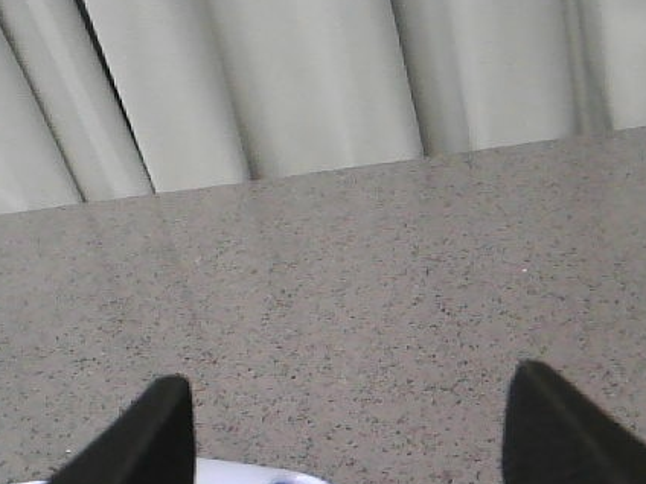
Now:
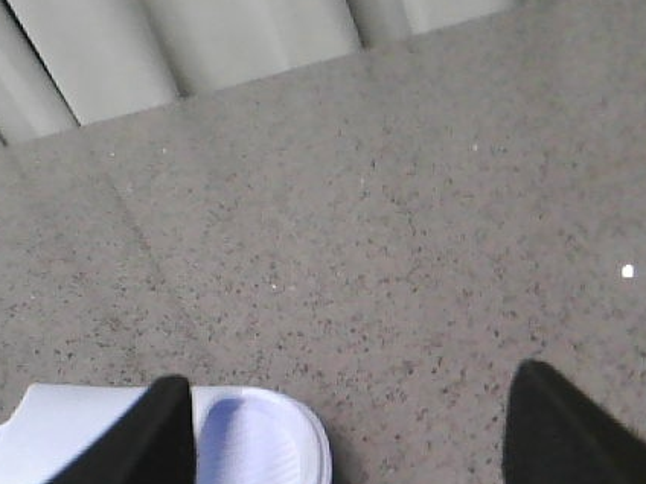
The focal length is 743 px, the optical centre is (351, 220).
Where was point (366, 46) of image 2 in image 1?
[428, 155]
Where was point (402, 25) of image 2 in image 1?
[464, 140]
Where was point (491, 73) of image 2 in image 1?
[544, 199]
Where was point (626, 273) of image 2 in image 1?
out of view
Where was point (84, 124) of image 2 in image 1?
[159, 192]
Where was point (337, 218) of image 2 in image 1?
[390, 319]
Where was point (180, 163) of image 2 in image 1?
[246, 243]
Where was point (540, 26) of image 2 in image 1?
[593, 159]
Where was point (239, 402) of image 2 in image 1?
out of view
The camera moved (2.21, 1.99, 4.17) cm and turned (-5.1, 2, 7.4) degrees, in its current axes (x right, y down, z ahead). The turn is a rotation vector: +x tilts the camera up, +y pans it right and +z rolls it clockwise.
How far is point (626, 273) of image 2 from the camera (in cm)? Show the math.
Same point in image 1: out of view, so can't triangulate
Depth ≈ 34.4 cm
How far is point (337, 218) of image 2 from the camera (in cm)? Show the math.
Same point in image 1: (390, 319)
Lens distortion: small
With the camera's turn undone = (390, 319) rotated by (5.1, -2, -7.4) degrees = (372, 248)
Shift in x = 372 - 337 = 35 px
Pixels from centre = 372 - 351 = 21 px
Depth = (focal length * move right - pixels from centre * move ahead) / shift = (743 * 2.21 - 21 * 4.17) / 35 = (1642.03 - 87.57) / 35 = 1554.46 / 35 = 44.4 cm
